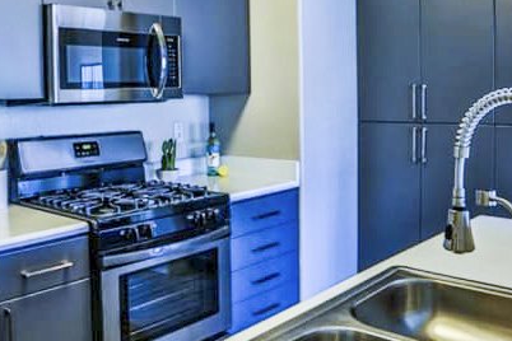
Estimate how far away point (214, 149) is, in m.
3.57
